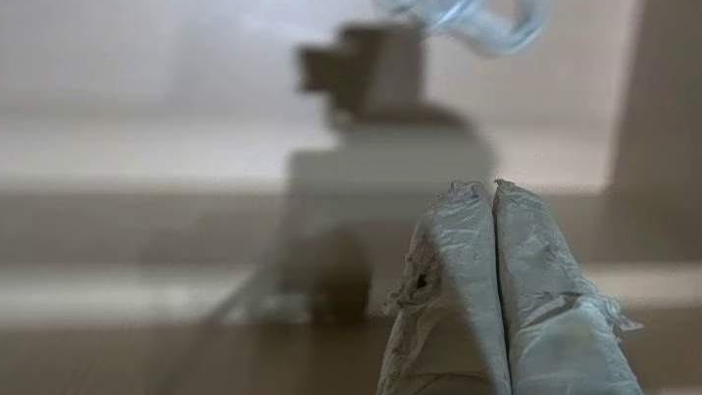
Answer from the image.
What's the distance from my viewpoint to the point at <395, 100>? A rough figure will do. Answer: 37cm.
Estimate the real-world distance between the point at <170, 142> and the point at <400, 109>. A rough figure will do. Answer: ~13cm
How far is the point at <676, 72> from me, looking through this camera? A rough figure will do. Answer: Close to 32cm.
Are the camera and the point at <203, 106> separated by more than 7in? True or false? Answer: true
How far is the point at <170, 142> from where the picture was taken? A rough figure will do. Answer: 38cm or so.
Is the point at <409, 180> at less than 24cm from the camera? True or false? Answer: false
